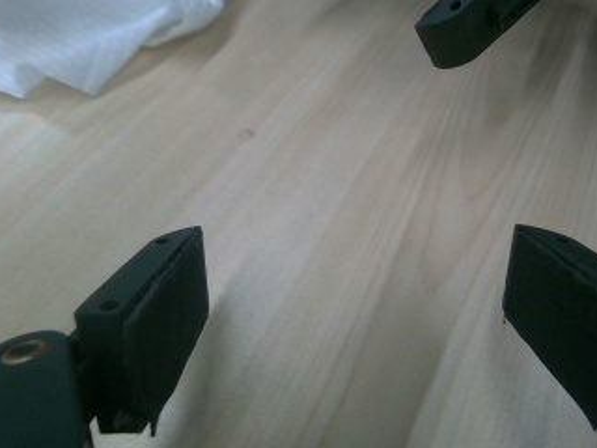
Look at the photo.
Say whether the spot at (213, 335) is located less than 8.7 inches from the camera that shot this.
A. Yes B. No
A
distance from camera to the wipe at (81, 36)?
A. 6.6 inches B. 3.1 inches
A
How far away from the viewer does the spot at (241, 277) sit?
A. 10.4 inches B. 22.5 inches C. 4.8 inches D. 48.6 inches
C
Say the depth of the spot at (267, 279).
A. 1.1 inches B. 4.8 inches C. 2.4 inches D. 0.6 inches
B
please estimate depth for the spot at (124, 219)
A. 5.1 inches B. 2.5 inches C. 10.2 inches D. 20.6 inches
A
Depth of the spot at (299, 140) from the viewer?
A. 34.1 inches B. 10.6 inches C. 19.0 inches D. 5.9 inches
D
